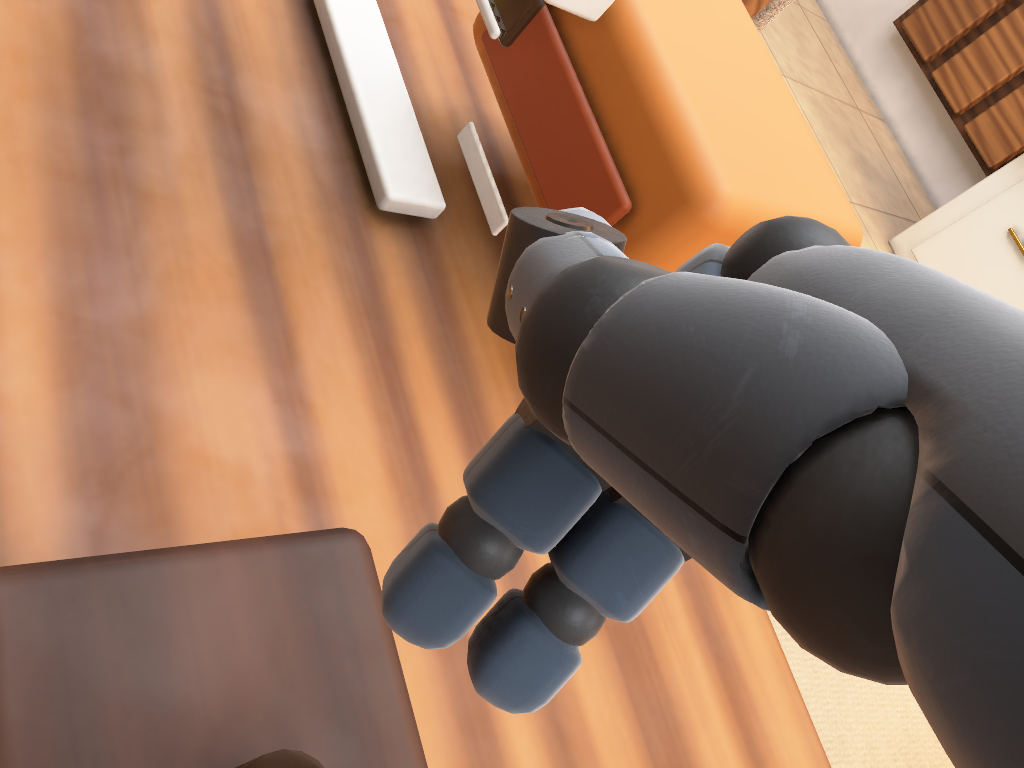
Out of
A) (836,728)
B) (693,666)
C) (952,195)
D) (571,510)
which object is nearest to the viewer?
(571,510)

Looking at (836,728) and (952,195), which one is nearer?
(836,728)

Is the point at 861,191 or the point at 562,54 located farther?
the point at 861,191

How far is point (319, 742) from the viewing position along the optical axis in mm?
206

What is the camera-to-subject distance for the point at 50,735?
17.4 centimetres

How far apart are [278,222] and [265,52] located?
0.10 metres

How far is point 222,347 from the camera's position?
332mm

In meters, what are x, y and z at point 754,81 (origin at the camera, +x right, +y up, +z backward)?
(0.114, 0.142, -0.418)

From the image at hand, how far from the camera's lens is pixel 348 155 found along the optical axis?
428 mm

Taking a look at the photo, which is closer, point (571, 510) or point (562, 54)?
point (571, 510)

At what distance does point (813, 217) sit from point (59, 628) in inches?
12.86

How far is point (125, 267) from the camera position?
32.3cm

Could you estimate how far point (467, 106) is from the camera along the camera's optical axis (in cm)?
51.2

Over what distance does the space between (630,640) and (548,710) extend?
6.0 cm

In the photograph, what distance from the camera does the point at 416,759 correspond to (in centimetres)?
21.9

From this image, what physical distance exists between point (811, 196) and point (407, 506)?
0.22 metres

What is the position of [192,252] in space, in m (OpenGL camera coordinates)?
(-0.124, 0.051, -0.344)

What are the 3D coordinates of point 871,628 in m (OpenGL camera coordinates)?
(0.028, -0.019, -0.068)

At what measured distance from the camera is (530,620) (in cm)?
14.4

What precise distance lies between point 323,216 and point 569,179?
0.364ft

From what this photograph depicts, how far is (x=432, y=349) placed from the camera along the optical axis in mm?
400

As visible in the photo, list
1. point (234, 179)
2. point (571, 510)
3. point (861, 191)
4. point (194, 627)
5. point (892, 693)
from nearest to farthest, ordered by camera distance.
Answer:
point (571, 510)
point (194, 627)
point (234, 179)
point (892, 693)
point (861, 191)
